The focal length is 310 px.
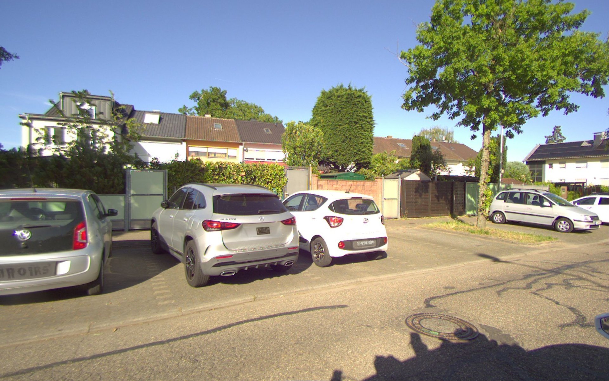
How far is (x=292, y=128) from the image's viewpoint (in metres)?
16.7

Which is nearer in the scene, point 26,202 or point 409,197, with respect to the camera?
point 26,202

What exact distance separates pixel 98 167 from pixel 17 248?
18.8 feet

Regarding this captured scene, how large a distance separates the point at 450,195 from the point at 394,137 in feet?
94.9

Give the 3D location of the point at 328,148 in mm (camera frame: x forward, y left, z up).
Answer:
(20970, -1422, 2832)

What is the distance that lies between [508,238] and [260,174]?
848cm

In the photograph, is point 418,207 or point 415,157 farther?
point 415,157

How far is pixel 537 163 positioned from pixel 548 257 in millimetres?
53320

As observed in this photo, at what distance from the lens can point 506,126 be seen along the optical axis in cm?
1287

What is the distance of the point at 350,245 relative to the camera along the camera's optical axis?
246 inches

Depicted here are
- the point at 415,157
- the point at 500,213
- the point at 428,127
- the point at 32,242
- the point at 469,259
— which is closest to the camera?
the point at 32,242

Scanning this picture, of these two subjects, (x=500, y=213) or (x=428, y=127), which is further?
(x=428, y=127)

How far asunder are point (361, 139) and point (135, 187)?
14952mm

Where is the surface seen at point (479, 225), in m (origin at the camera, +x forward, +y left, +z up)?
(11.51, -6.36, -1.17)

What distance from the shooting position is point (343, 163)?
21.0 metres

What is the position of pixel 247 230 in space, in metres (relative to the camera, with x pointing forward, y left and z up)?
(5.02, 0.95, -0.59)

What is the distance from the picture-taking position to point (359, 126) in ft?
69.5

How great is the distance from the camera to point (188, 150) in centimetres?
2851

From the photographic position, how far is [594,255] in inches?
318

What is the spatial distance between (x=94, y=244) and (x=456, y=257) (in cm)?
728

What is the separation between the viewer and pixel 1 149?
26.7 feet

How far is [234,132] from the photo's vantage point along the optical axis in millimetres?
30579

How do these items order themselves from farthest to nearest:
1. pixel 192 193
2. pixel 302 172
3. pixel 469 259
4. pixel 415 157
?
1. pixel 415 157
2. pixel 302 172
3. pixel 469 259
4. pixel 192 193
